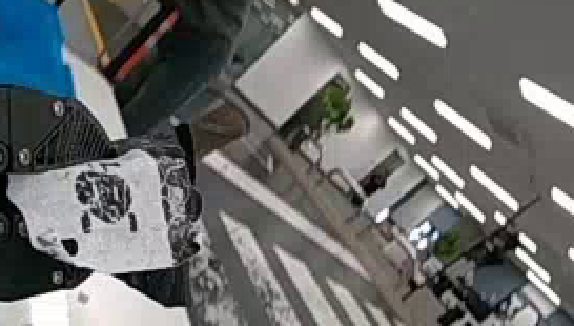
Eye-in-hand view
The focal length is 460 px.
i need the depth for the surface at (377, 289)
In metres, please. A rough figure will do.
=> Approx. 6.63 metres.
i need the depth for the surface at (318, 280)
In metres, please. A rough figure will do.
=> Approx. 4.26 metres.
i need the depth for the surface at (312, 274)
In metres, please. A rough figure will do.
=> Approx. 4.25 metres.
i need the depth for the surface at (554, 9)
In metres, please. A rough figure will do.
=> Approx. 3.35 metres.
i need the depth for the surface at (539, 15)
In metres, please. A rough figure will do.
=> Approx. 3.55 metres.
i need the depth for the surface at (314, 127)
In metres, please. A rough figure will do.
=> Approx. 7.83 metres.
